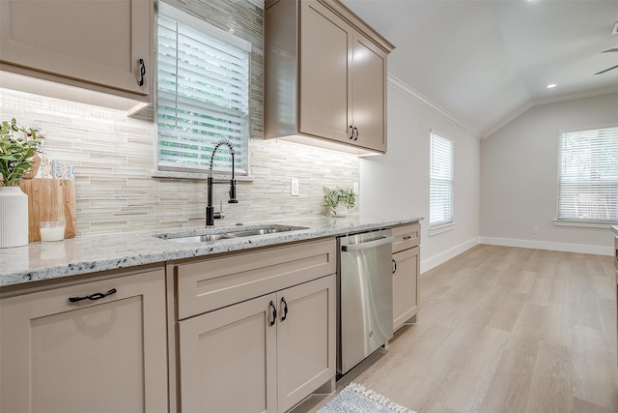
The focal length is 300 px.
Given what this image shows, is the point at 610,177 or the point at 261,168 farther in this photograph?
the point at 610,177

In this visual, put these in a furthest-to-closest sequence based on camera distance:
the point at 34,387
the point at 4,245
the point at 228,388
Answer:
the point at 228,388 → the point at 4,245 → the point at 34,387

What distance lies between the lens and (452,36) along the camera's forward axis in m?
3.13

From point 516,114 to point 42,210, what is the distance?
24.9ft

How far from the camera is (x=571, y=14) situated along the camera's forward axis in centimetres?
313

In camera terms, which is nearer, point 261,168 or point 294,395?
point 294,395

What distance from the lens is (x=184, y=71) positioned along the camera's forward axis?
1.72 metres

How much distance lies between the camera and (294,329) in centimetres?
146

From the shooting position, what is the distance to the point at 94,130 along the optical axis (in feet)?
4.55

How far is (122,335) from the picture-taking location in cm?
91

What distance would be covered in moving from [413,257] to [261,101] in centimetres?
173

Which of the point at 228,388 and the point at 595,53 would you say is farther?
the point at 595,53

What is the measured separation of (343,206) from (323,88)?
3.19 ft

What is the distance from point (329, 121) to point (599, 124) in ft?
20.1

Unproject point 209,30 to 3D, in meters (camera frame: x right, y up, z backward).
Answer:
(-0.59, 1.05, -1.79)

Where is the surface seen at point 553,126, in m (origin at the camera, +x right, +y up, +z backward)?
(4.76, 1.56, -5.86)

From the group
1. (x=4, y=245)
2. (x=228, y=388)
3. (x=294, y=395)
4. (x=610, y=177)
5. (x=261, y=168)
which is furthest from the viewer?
(x=610, y=177)

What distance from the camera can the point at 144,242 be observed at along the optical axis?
1.18m

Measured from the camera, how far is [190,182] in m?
1.73

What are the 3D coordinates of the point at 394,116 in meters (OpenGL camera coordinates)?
(1.02, 1.07, -3.59)

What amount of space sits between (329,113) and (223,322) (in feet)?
5.00

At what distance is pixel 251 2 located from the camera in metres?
2.02

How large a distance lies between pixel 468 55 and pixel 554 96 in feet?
11.4
